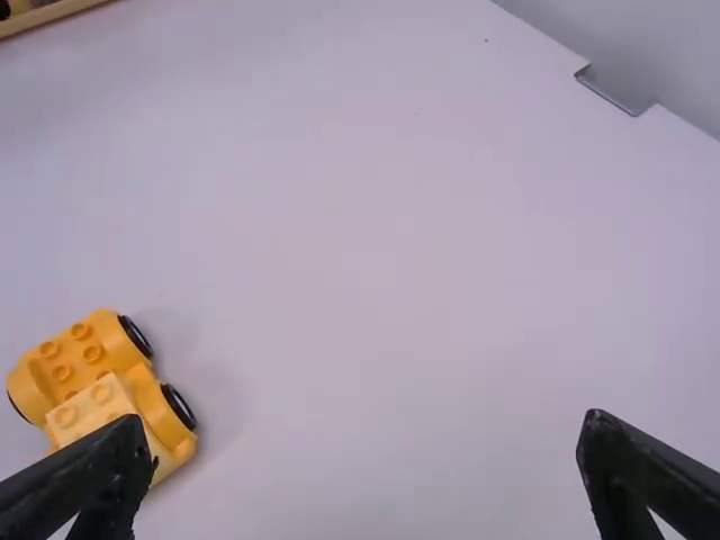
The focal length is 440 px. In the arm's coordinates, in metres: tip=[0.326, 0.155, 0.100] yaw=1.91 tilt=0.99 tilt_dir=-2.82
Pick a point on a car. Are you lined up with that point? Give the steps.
Car: at (82, 358)
Going straight down, the gripper lands at: (356, 493)
Error right in the image ≈ -0.138 m
Error up in the image ≈ 0.058 m
Image right, in the arm's axes = (cos(yaw), sin(yaw)) = (cos(1.91), sin(1.91)) = (-0.333, 0.943)
Image up, in the arm's axes = (-sin(yaw), cos(yaw)) = (-0.943, -0.333)
Move = error right × image right + error up × image up = -0.138 × (-0.333, 0.943) + 0.058 × (-0.943, -0.333) = (-0.009, -0.149) m
New position = tip + move = (0.326, 0.155) + (-0.009, -0.149) = (0.317, 0.006) m
Distance to move = √((-0.009)² + (-0.149)²) = 0.149 m
Lined up (within 0.02 m)? 0.149 ≥ 0.02, so no
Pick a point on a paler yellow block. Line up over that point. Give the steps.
Paler yellow block: at (93, 408)
Going straight down, the gripper lands at: (356, 493)
Error right in the image ≈ -0.116 m
Error up in the image ≈ 0.030 m
Image right, in the arm's axes = (cos(yaw), sin(yaw)) = (cos(1.91), sin(1.91)) = (-0.333, 0.943)
Image up, in the arm's axes = (-sin(yaw), cos(yaw)) = (-0.943, -0.333)
Move = error right × image right + error up × image up = -0.116 × (-0.333, 0.943) + 0.030 × (-0.943, -0.333) = (0.010, -0.119) m
New position = tip + move = (0.326, 0.155) + (0.010, -0.119) = (0.336, 0.036) m
Distance to move = √(0.010² + (-0.119)²) = 0.119 m
Lined up before the move (within 0.02 m)? 0.119 ≥ 0.02, so no
